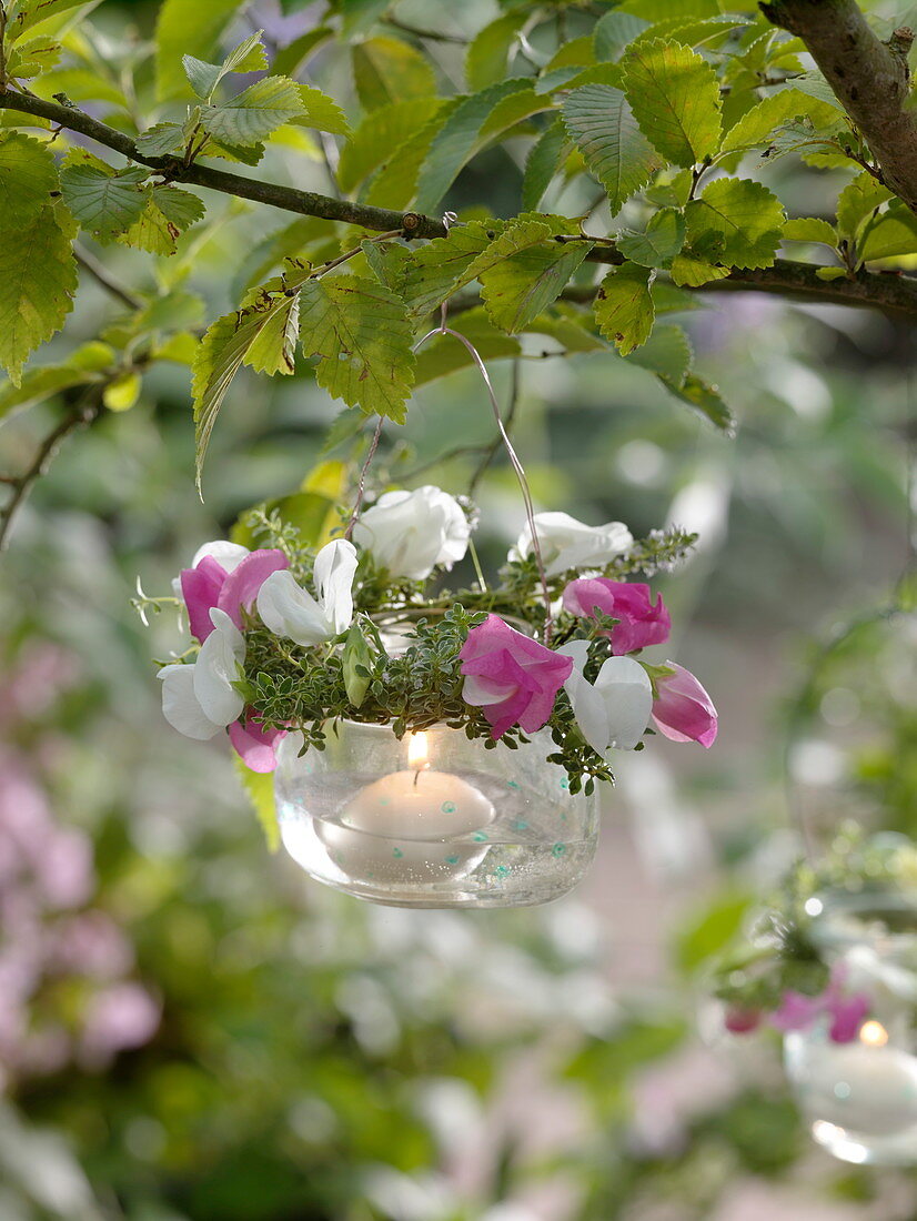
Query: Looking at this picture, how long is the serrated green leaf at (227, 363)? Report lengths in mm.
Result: 52 millimetres
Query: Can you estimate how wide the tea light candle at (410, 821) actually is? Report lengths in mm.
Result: 48 millimetres
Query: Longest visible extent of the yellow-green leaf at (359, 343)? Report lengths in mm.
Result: 42 millimetres
